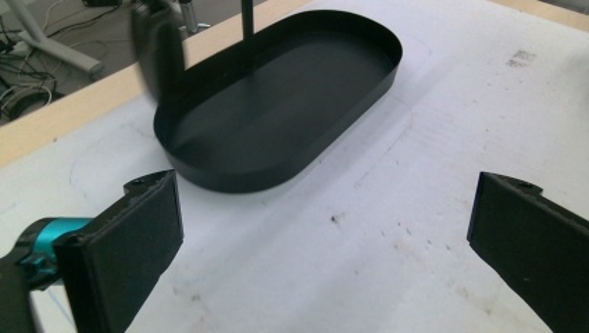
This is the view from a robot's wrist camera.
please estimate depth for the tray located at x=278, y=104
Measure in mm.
319 millimeters
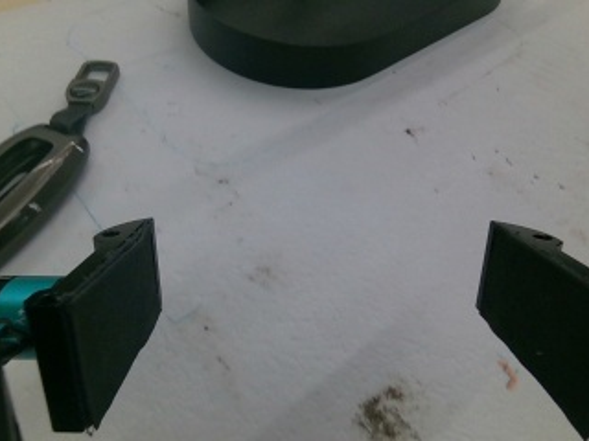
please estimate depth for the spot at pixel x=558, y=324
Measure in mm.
76 millimeters
